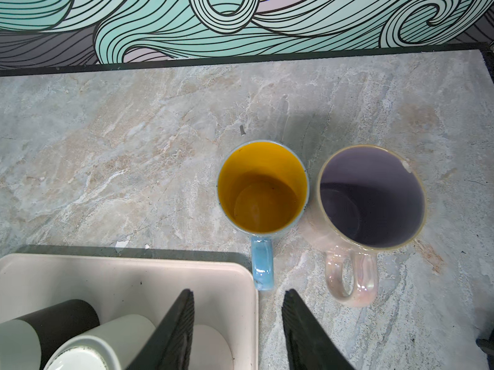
How much left-right adjustment before the fingers are lined up with the purple-lined mug at (x=359, y=211) (cm)?
right by 16.1 cm
How far must the jaws travel forward to reach the level of the purple-lined mug at (x=359, y=211) (cm)?
approximately 16.2 cm
